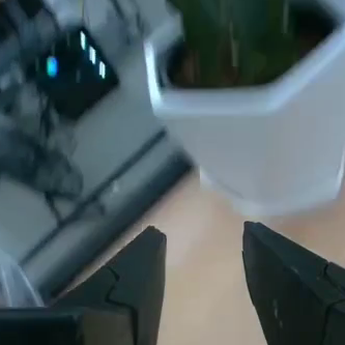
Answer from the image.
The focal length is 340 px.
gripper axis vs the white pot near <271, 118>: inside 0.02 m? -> No
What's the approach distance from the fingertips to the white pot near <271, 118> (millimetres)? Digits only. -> 78
